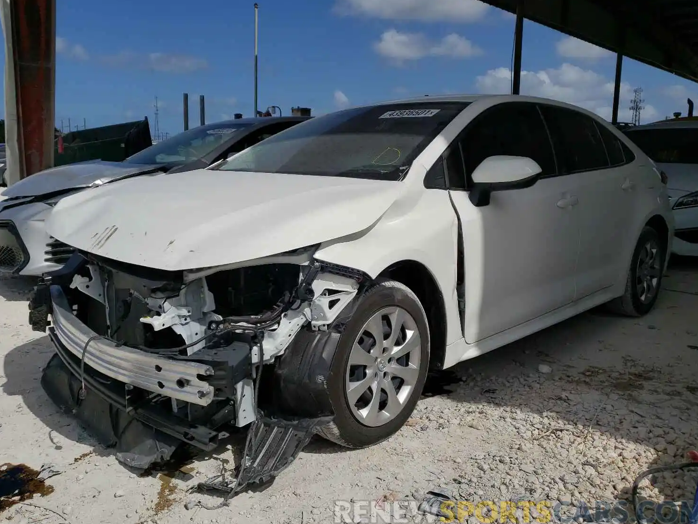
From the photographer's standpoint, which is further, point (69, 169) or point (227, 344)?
point (69, 169)

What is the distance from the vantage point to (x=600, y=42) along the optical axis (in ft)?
48.2

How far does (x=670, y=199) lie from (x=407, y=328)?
16.4 feet

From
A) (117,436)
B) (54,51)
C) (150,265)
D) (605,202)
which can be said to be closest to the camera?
(150,265)

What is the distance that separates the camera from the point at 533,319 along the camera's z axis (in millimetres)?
3726

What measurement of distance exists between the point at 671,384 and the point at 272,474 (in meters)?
2.51

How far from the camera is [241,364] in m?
2.39

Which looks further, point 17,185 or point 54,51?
point 54,51

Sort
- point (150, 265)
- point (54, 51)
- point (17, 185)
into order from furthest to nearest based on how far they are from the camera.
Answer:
point (54, 51) → point (17, 185) → point (150, 265)

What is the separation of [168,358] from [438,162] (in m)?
1.66

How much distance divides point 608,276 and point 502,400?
1540 millimetres

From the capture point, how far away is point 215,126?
20.9 ft

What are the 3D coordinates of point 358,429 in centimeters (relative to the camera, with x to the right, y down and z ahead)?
(4, 74, 276)

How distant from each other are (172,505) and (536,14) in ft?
39.2

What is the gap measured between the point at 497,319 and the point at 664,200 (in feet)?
8.15

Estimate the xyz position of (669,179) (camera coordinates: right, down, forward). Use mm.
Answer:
(3549, -910, 6891)

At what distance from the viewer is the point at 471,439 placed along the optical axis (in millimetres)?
3004

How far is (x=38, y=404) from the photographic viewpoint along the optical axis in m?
3.42

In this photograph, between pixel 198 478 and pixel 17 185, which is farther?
pixel 17 185

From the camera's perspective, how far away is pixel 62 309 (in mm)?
3068

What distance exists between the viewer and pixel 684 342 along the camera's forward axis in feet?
14.4

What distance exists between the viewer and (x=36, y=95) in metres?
9.54

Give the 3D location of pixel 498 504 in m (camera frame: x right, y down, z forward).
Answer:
(0.59, 0.96, 2.46)
